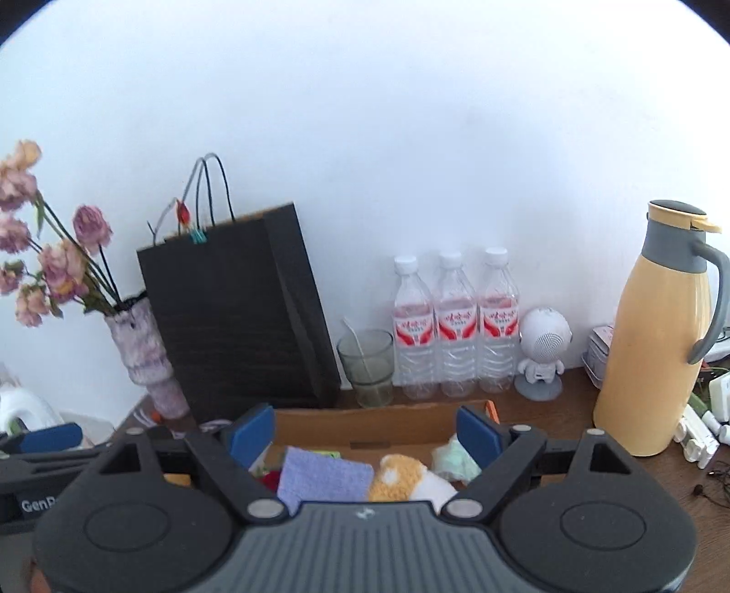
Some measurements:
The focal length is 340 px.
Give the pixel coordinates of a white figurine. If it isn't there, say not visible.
(543, 356)
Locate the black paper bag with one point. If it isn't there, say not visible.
(237, 310)
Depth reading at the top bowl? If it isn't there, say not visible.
not visible
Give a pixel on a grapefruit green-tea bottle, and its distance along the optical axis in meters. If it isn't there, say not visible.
not visible
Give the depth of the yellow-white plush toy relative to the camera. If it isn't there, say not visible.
0.339 metres
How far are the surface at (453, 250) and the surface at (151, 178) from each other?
0.526 metres
